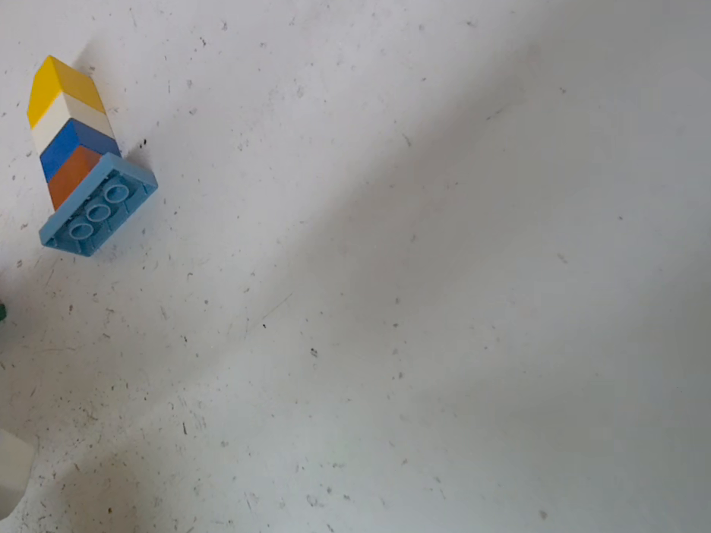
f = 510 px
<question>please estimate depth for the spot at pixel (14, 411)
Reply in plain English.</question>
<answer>Estimated at 28.5 centimeters.</answer>
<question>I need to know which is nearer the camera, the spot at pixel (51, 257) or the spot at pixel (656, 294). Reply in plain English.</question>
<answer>The spot at pixel (656, 294), I think.</answer>
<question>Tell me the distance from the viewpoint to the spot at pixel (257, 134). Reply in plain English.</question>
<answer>Its depth is about 24.9 centimeters.</answer>
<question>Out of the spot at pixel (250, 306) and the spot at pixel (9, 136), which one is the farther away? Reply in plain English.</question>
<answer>Looks like the spot at pixel (9, 136).</answer>
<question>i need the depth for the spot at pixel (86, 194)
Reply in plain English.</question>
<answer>Estimated at 24.7 centimeters.</answer>
